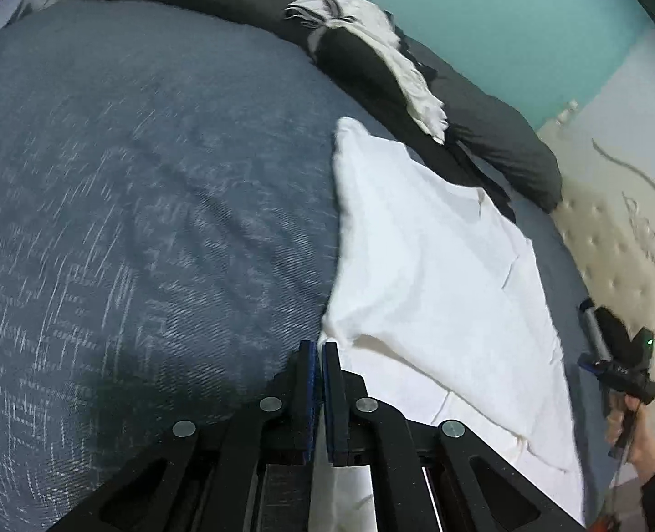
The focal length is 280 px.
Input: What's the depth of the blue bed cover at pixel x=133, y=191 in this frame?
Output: 11.8 centimeters
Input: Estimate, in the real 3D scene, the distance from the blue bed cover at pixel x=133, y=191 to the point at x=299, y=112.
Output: 20.6 centimeters
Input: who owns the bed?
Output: Can't tell from the photo who owns it.
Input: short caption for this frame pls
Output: Gripper over white clothing on a bed
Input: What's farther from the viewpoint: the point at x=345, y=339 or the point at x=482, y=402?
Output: The point at x=482, y=402
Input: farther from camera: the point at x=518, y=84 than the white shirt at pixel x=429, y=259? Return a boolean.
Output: True
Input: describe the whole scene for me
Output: A dark gripper reaches over a bed with a patterned blue-grey cover, where white fabric is laid out. More dark and white clothing is bunched up near a dark pillow, with a cream tufted headboard and a teal wall behind. At the right edge, a person's hand is holding a black device.
